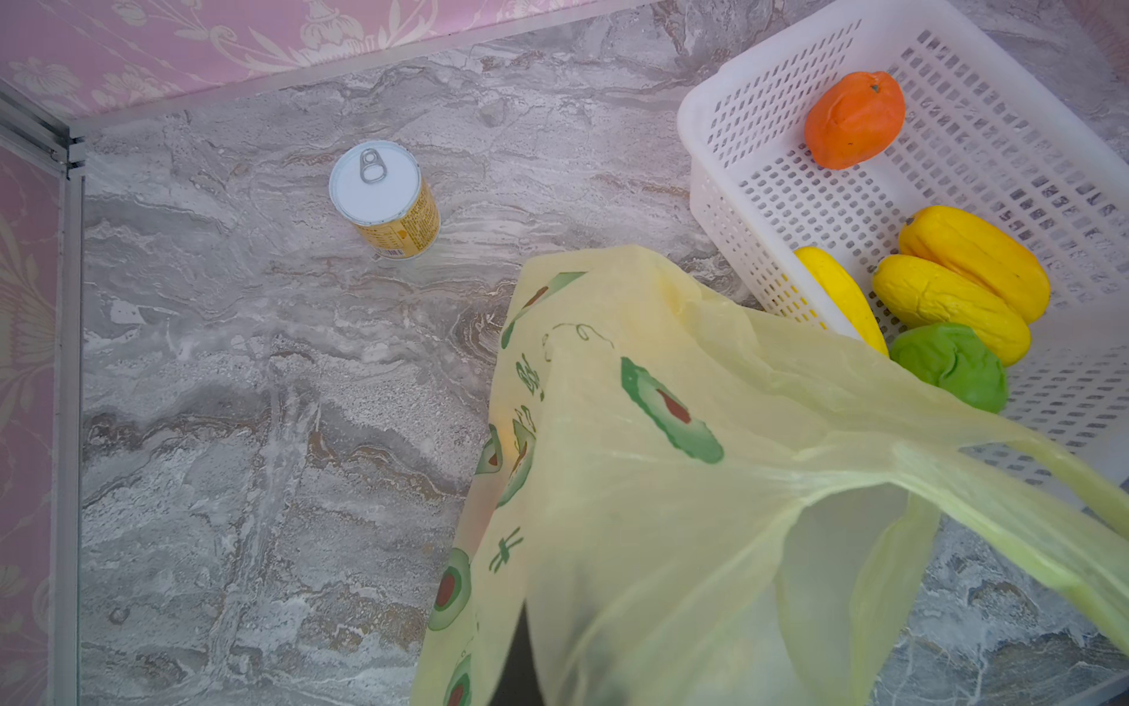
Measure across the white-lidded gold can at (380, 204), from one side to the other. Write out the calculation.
True span: about 6.9 cm
Edges: (357, 228), (419, 168)
Span in the image = sqrt((419 - 357)^2 + (228 - 168)^2) = 86 px
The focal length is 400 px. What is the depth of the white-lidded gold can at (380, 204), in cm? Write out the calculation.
Depth = focal length * true span / span in the image = 400 * 6.9 / 86 = 32.1 cm
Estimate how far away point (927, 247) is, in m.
0.345
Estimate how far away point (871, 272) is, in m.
0.381
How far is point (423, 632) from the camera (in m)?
0.302
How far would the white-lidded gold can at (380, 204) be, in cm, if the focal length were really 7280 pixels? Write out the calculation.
Depth = focal length * true span / span in the image = 7280 * 6.9 / 86 = 584.1 cm
